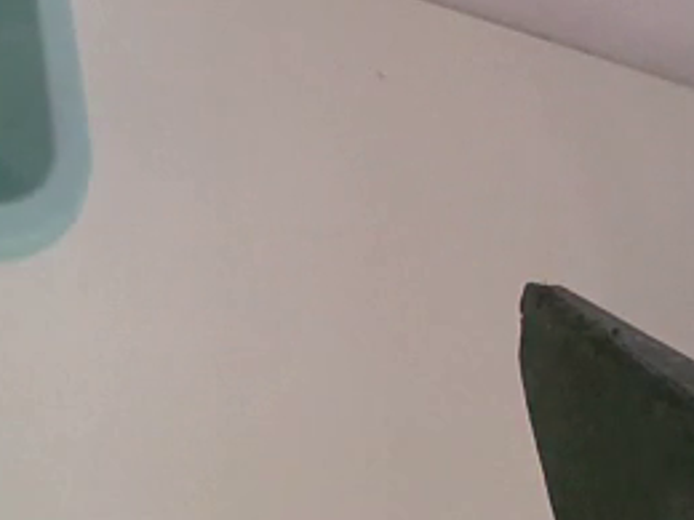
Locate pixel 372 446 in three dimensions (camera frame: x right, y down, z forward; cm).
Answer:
(1.0, 8.4, 48.1)

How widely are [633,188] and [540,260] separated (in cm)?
11.4

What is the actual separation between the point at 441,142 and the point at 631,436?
19.11 inches

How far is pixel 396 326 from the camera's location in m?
0.517

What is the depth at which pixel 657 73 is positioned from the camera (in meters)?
0.762

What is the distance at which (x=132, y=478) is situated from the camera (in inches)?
16.16

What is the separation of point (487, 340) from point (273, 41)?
0.193 m

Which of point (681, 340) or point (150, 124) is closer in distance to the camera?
point (150, 124)

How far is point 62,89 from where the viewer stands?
0.948ft

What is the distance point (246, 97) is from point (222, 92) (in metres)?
0.014

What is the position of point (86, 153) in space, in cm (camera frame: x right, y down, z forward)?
(-7.3, -3.0, 28.5)

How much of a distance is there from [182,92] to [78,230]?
10.1 cm

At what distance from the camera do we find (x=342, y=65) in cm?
57.6

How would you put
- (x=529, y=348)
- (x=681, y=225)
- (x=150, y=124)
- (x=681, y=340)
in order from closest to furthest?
(x=529, y=348), (x=150, y=124), (x=681, y=340), (x=681, y=225)

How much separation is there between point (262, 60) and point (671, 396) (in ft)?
1.512

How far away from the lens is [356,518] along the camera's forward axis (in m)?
0.460

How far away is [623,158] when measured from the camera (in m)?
0.678

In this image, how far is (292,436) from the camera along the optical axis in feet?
1.506

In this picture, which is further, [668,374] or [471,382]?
[471,382]

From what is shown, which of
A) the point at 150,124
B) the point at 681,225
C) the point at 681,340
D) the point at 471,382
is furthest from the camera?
the point at 681,225

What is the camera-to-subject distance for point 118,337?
43.2 centimetres

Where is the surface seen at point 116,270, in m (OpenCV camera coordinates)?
(-0.100, 0.005, 0.444)

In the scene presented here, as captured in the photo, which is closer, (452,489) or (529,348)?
(529,348)
